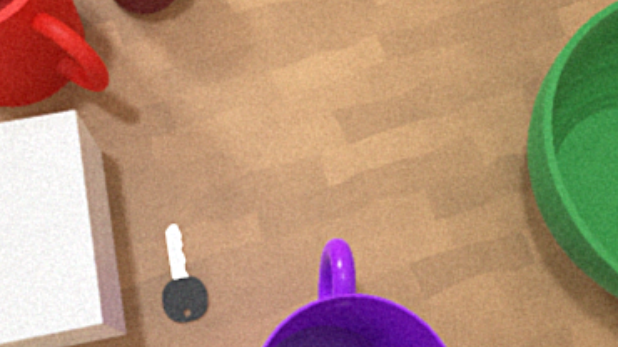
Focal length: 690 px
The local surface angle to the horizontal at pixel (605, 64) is 60°.
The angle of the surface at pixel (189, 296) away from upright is 90°.
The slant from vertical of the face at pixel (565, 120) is 42°.
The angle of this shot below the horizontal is 72°.
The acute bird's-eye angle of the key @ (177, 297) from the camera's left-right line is 78°.
